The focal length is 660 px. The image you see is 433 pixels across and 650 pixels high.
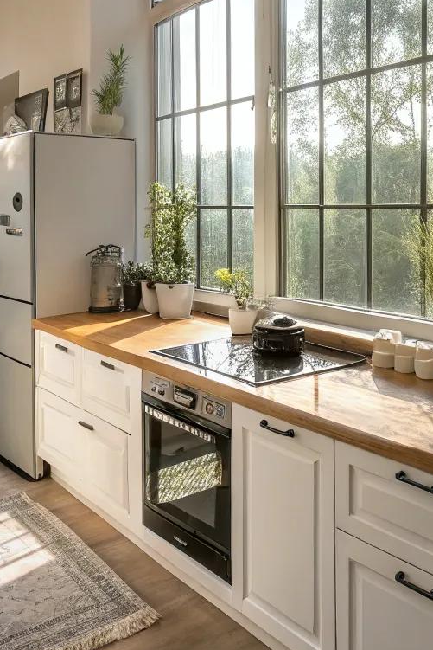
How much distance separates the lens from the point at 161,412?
2.50 m

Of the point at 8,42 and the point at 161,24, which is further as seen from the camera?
the point at 8,42

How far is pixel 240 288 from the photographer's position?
288 cm

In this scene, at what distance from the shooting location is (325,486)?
183 centimetres

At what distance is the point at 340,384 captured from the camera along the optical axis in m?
2.09

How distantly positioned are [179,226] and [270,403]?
1.58 metres

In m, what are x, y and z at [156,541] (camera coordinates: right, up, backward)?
(-0.22, -0.79, -2.73)

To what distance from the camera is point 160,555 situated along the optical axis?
2.77m

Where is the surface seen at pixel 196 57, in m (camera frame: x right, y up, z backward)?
(-0.11, 1.44, -3.39)

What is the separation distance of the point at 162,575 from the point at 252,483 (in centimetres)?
84

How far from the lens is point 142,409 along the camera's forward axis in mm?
2651

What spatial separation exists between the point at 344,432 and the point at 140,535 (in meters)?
1.42

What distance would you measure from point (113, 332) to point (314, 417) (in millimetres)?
1426

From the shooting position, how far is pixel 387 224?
2.39 meters

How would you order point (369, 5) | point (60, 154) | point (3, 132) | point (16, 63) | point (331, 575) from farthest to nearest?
point (3, 132), point (16, 63), point (60, 154), point (369, 5), point (331, 575)

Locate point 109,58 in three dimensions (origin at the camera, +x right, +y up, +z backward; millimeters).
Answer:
(-608, 1498, -3580)

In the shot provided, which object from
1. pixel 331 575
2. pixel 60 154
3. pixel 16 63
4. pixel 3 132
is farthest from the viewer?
pixel 3 132

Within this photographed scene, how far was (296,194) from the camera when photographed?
2.81 meters

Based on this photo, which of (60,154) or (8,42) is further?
(8,42)

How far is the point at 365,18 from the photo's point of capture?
2.36 metres

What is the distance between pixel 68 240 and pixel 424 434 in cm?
231

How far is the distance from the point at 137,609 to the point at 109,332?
1070 millimetres

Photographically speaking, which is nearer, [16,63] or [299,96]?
[299,96]
